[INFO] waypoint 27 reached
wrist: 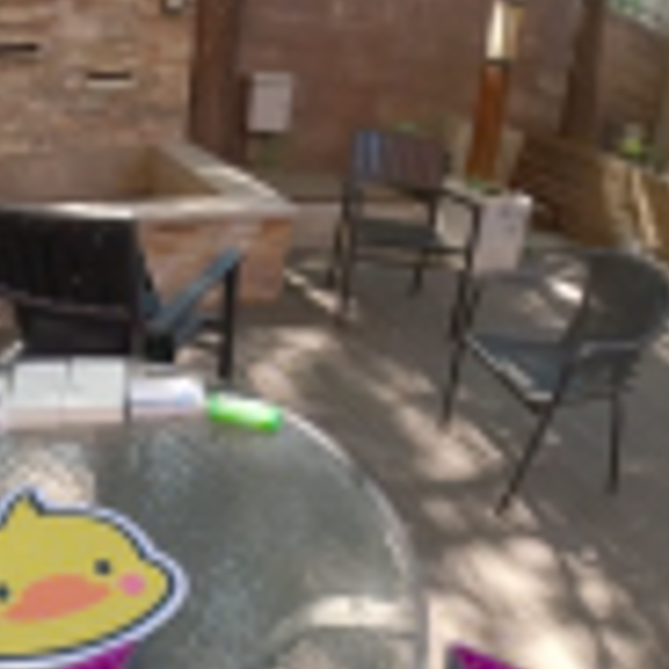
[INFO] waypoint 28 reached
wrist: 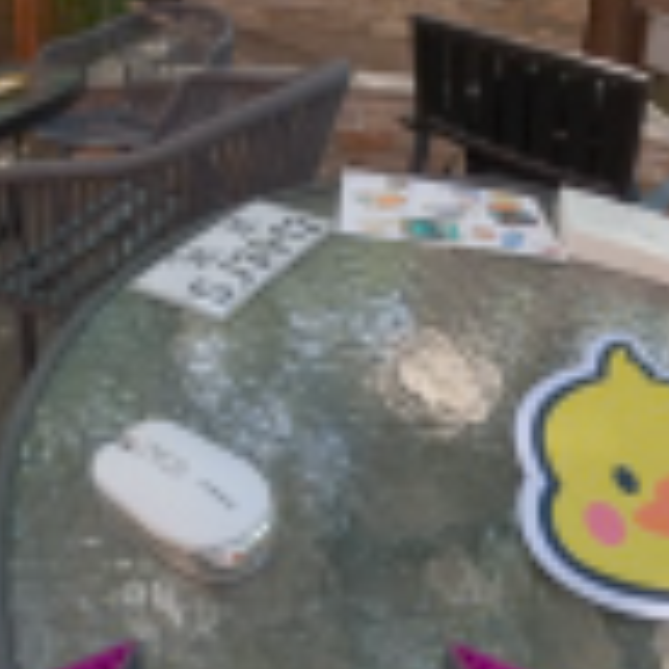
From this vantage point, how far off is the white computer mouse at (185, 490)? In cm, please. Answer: 28cm
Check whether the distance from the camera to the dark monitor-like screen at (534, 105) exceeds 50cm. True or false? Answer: True
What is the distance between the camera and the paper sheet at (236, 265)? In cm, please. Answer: 49cm
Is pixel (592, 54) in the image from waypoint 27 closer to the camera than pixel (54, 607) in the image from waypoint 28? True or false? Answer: False
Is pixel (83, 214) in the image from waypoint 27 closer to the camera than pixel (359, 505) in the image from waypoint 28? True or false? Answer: False
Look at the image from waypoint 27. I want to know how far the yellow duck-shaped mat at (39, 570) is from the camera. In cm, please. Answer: 53cm
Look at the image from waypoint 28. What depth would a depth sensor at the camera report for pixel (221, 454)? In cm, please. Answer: 30cm
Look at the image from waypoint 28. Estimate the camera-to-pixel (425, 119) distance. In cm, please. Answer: 125cm
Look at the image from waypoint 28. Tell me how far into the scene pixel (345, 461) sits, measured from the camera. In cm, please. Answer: 33cm
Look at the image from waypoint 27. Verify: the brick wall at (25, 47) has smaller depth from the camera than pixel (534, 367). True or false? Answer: False
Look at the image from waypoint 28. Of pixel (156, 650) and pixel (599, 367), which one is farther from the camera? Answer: Pixel (599, 367)
